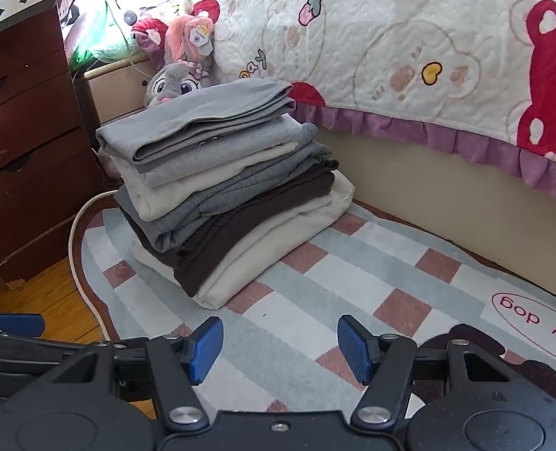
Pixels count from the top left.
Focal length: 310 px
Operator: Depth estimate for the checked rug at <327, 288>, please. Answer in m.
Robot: 0.507
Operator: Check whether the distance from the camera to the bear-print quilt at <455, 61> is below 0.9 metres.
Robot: Yes.
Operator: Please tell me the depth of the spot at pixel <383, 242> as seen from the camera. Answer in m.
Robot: 0.585
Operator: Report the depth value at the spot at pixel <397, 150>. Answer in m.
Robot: 0.568
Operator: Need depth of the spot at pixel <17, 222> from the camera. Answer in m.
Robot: 0.553
